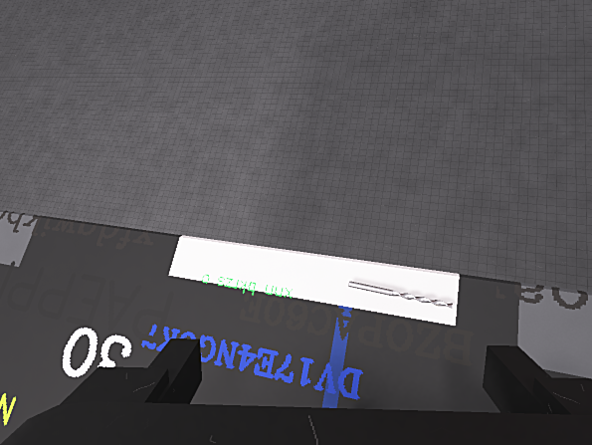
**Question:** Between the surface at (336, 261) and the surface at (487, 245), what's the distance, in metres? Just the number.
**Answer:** 0.926

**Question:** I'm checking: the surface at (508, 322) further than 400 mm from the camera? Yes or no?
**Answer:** No

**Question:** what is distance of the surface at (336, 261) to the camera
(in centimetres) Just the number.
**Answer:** 21.6

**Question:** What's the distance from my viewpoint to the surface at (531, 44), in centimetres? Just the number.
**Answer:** 115.9

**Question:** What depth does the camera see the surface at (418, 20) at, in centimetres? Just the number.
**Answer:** 129.5

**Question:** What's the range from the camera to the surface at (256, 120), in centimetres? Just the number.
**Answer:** 132.7

